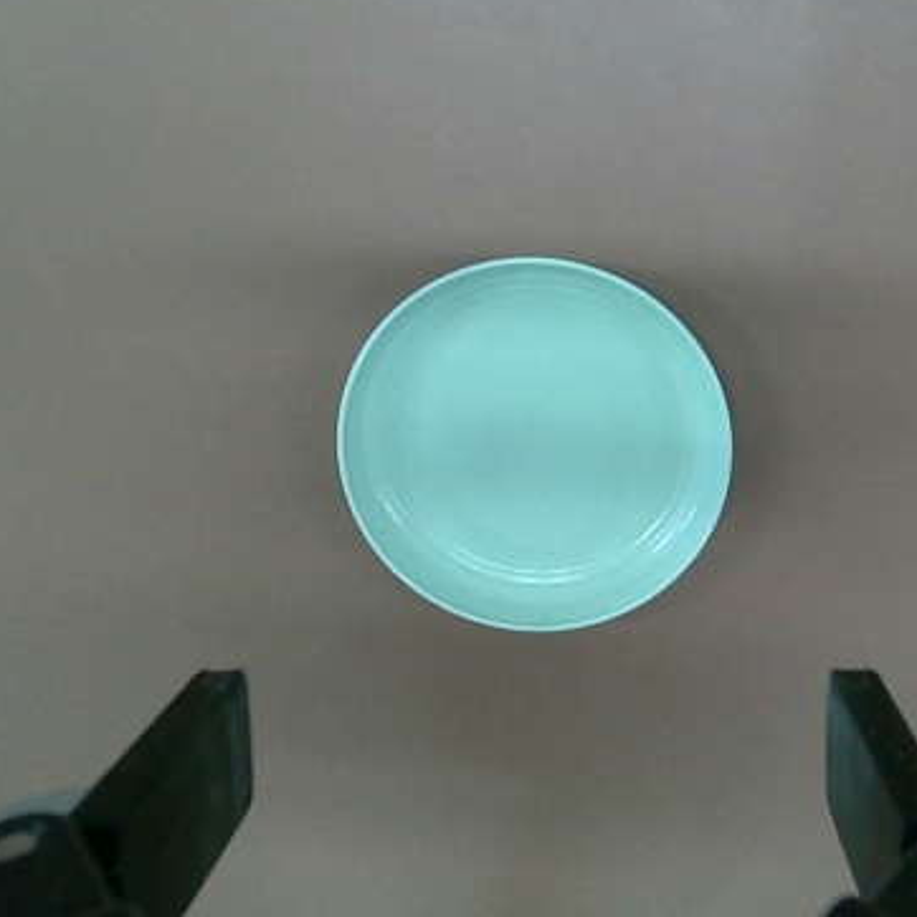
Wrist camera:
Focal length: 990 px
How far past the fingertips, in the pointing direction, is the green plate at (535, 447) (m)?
Around 0.347 m to go.
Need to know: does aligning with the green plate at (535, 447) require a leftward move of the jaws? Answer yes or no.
Yes
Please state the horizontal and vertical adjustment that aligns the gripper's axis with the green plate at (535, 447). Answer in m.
Shift 0.026 m to the left and 0.035 m down.
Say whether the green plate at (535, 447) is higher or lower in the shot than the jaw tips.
In the shot, the green plate at (535, 447) appears higher than the jaw tips.
